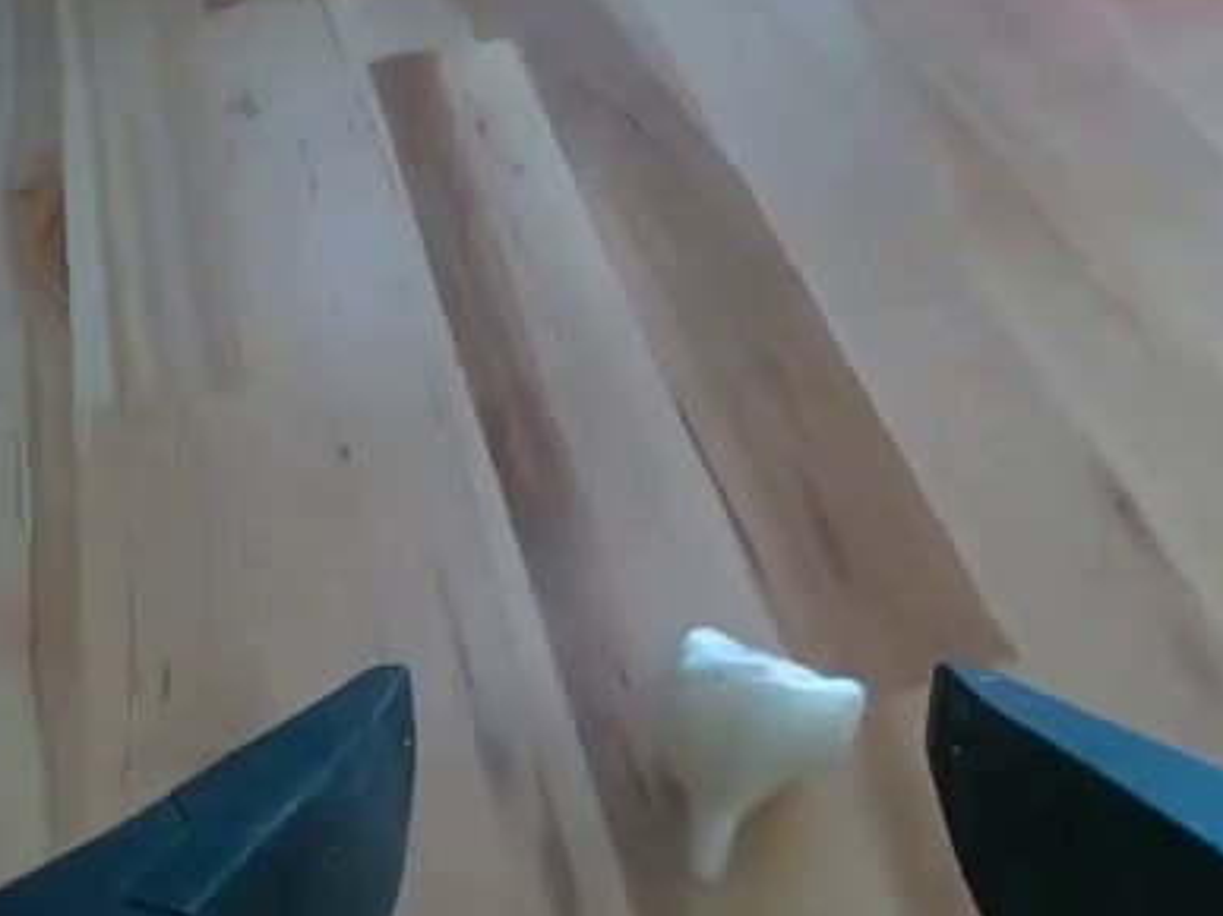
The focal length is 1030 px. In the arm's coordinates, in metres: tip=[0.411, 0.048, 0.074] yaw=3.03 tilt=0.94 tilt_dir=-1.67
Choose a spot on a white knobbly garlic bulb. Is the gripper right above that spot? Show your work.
White knobbly garlic bulb: at (760, 721)
Spot straight below the gripper: (664, 901)
Error right in the image ≈ 0.015 m
Error up in the image ≈ 0.022 m
Image right, in the arm's axes = (cos(yaw), sin(yaw)) = (cos(3.03), sin(3.03)) = (-0.994, 0.111)
Image up, in the arm's axes = (-sin(yaw), cos(yaw)) = (-0.111, -0.994)
Move = error right × image right + error up × image up = 0.015 × (-0.994, 0.111) + 0.022 × (-0.111, -0.994) = (-0.017, -0.020) m
Goal = tip + move = (0.411, 0.048) + (-0.017, -0.020) = (0.394, 0.028) m
Distance to move = √((-0.017)² + (-0.020)²) = 0.026 m
Lined up (within 0.02 m)? 0.026 ≥ 0.02, so no
